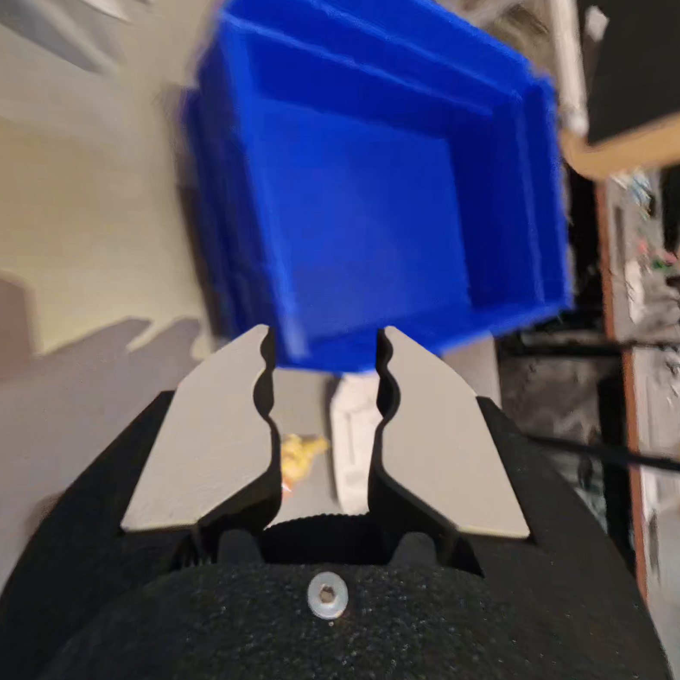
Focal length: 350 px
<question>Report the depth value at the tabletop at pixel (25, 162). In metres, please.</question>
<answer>It's roughly 0.238 meters from the lens.</answer>
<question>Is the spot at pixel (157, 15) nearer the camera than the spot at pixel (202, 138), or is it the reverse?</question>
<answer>The spot at pixel (202, 138), I think.</answer>
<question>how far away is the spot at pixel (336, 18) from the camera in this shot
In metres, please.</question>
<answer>Depth: 0.219 meters.</answer>
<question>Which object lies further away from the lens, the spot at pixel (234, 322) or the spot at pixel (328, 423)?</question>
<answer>It would be the spot at pixel (328, 423).</answer>
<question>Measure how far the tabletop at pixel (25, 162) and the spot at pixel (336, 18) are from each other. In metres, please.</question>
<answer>Estimated: 0.228 meters.</answer>
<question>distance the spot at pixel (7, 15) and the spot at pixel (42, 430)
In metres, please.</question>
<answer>My estimate is 0.286 meters.</answer>
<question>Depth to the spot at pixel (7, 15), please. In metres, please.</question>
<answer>0.237 meters or so.</answer>
